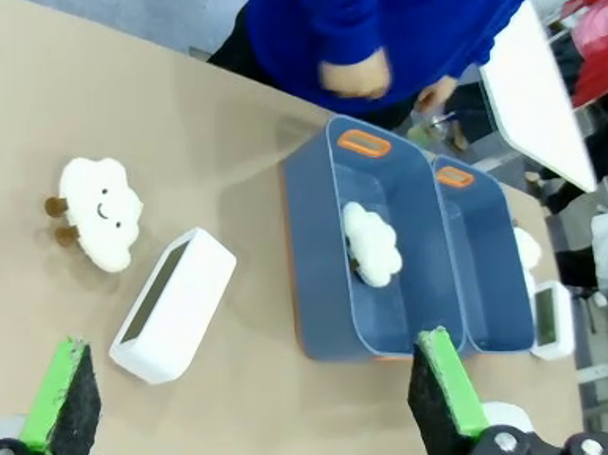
closer to camera (the point at (329, 336) vs the point at (14, 131)): point at (14, 131)
closer to camera (the point at (57, 46) vs the point at (153, 348)): point at (153, 348)
closer to camera (the point at (118, 413) vs the point at (66, 51)): point at (118, 413)
the point at (103, 79) depth from viewpoint (m): 0.567
the point at (153, 348) / the point at (103, 79) distance (m): 0.301
true distance the point at (329, 336) to the point at (14, 131) (m): 0.373
